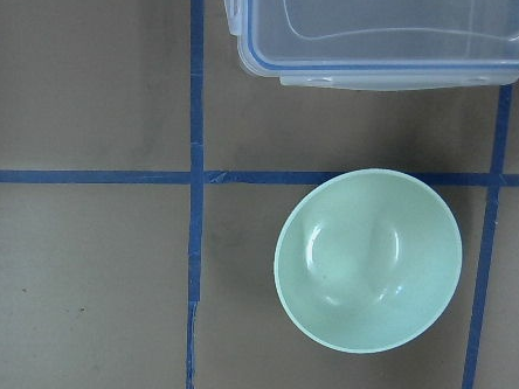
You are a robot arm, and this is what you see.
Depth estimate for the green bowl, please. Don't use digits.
forty-four centimetres
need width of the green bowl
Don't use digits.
thirteen centimetres
